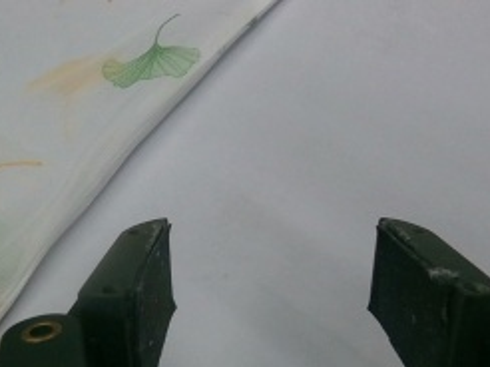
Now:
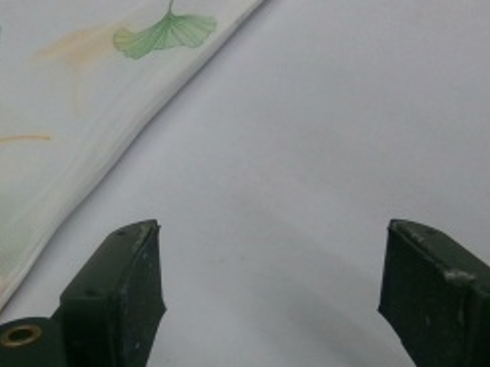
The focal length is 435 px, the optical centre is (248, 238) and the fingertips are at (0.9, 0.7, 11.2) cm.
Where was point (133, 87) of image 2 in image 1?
[121, 115]
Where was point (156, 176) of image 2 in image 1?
[143, 198]
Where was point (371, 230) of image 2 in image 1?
[359, 235]
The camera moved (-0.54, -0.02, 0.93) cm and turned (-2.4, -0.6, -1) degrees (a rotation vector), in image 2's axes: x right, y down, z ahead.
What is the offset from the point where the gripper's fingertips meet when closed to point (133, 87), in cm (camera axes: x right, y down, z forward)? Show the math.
Match in image 1: (121, 115)
Lens distortion: small
Without the rotation = (121, 115) rotated by (2.4, 0.6, 1) degrees = (127, 93)
Parallax in x = 127 - 133 = -6 px, too small to triangulate
Estimated depth ~ 20.7 cm
Right of the camera = (x - centre x) * depth / focal length = (133 - 248) * 20.7 / 435 = -5.5 cm
Down from the camera = (y - centre y) * depth / focal length = (87 - 238) * 20.7 / 435 = -7.2 cm
Offset = (right, down, depth) - fingertips = (-5.5, -7.2, 20.7) - (0.9, 0.7, 11.2) = (-6.4, -7.9, 9.5) cm
Between the fingers? no
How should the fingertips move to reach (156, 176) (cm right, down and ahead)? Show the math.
Match in image 1: (143, 198)
Lens distortion: small
Without the rotation = (143, 198) rotated by (2.4, 0.6, 1) degrees = (148, 178)
Parallax in x = 148 - 156 = -8 px, too small to triangulate
Estimated depth ~ 18.4 cm
Right of the camera = (x - centre x) * depth / focal length = (156 - 248) * 18.4 / 435 = -3.9 cm
Down from the camera = (y - centre y) * depth / focal length = (176 - 238) * 18.4 / 435 = -2.6 cm
Offset = (right, down, depth) - fingertips = (-3.9, -2.6, 18.4) - (0.9, 0.7, 11.2) = (-4.8, -3.3, 7.2) cm
Between the fingers? no
